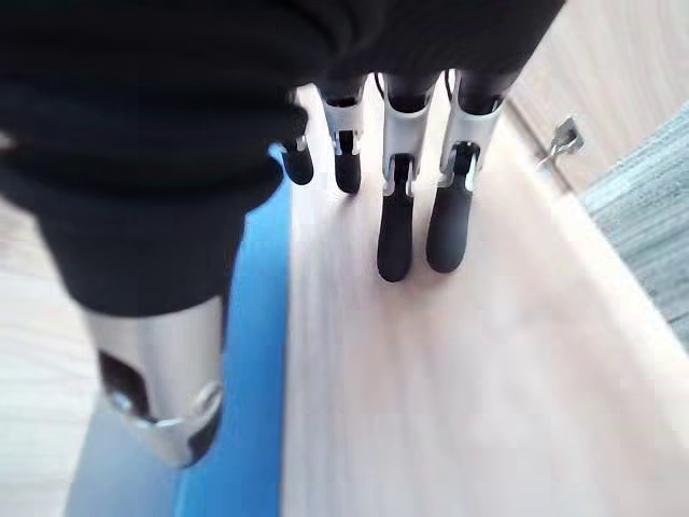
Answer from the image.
pixel (635,315) distance to camera ... 9cm.
pixel (92,500) distance to camera ... 14cm.
pixel (150,463) distance to camera ... 12cm.
pixel (647,354) distance to camera ... 9cm.
pixel (538,434) distance to camera ... 9cm.
pixel (454,438) distance to camera ... 10cm.
